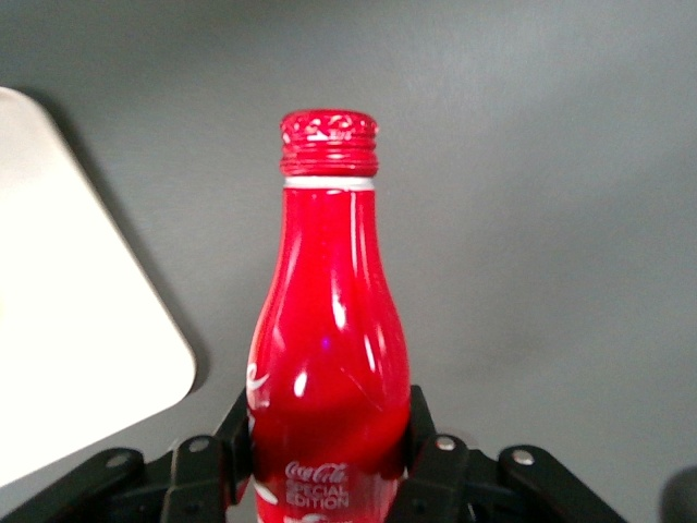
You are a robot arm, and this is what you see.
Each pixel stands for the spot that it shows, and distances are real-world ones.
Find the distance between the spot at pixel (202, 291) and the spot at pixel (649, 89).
36.9 centimetres
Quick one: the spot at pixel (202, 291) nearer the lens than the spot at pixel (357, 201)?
No
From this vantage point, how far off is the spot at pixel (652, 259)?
32.9 centimetres
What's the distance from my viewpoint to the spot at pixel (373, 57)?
29.9 centimetres
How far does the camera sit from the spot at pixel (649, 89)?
30.6 centimetres
